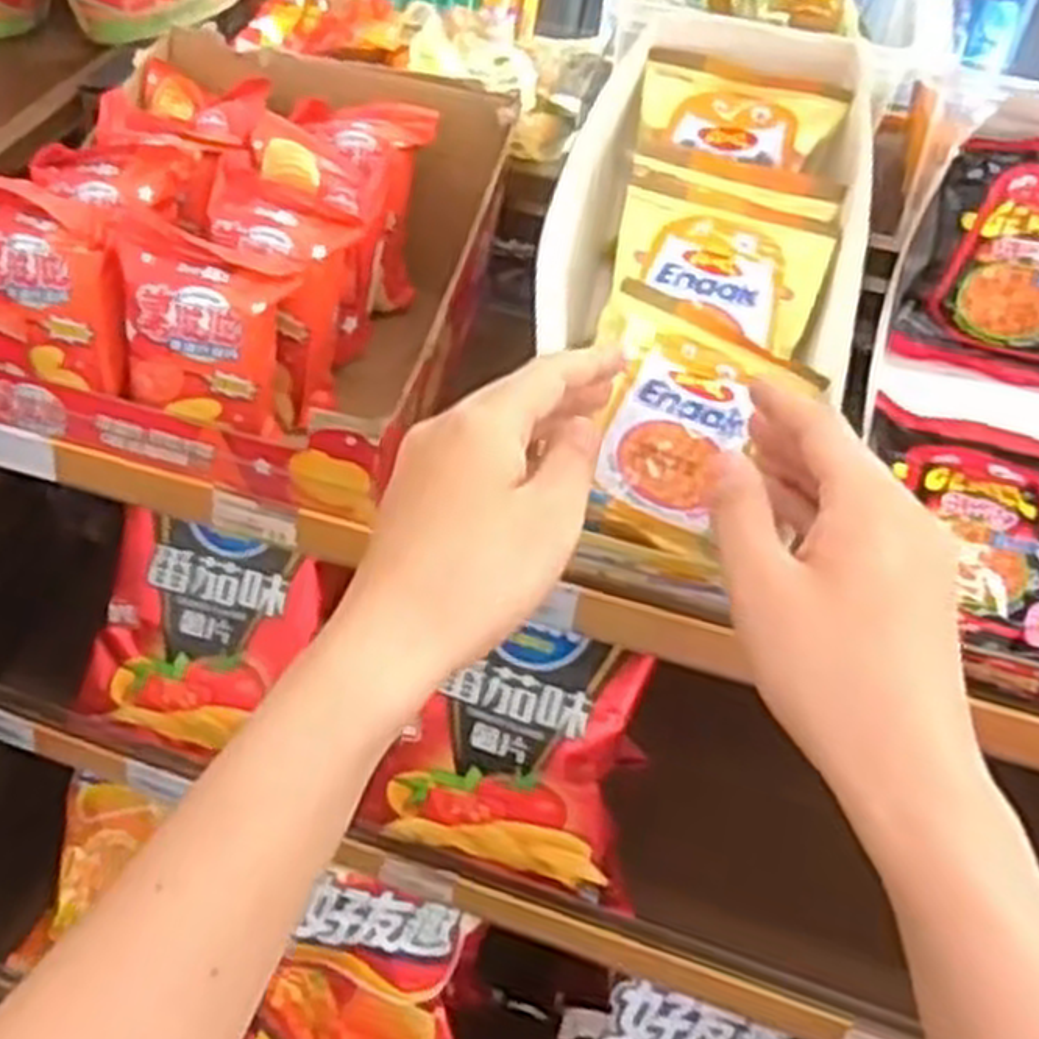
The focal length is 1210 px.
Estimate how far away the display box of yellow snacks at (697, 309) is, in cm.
54.5
